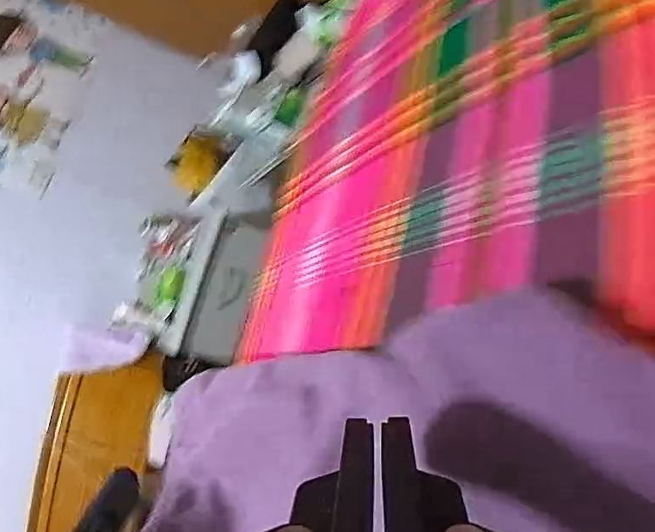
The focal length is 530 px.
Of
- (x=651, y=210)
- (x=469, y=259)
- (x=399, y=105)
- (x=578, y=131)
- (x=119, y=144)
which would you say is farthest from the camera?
(x=119, y=144)

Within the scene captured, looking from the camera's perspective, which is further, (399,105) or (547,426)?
(399,105)

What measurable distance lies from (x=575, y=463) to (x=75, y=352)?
1608mm

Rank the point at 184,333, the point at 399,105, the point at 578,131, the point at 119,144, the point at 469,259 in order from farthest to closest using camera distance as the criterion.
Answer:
the point at 119,144 > the point at 184,333 > the point at 399,105 > the point at 469,259 > the point at 578,131

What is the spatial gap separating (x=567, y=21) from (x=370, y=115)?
0.137 metres

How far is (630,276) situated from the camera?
9.9 centimetres

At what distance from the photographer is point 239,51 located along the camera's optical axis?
1.182 meters

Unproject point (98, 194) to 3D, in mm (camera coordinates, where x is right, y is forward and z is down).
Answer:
(-784, 1677, -248)

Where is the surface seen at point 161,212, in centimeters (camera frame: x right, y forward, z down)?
(-57.3, 175.4, -18.6)

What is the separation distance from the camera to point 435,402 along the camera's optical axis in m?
0.140

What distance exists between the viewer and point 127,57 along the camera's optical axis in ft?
5.785

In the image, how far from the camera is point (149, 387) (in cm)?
151.9

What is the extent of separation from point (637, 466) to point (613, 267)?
0.044m

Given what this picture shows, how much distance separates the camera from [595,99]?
0.127 m

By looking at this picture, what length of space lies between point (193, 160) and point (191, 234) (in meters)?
0.230

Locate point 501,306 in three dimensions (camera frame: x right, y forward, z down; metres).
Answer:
(0.044, 0.128, 0.010)

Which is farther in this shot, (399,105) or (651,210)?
(399,105)

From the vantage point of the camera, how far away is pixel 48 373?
1.514m

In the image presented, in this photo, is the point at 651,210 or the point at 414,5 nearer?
the point at 651,210

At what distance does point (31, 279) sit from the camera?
154.2cm

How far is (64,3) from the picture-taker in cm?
166.0

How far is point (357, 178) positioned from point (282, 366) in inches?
3.84

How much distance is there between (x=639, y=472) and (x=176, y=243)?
1.601 metres
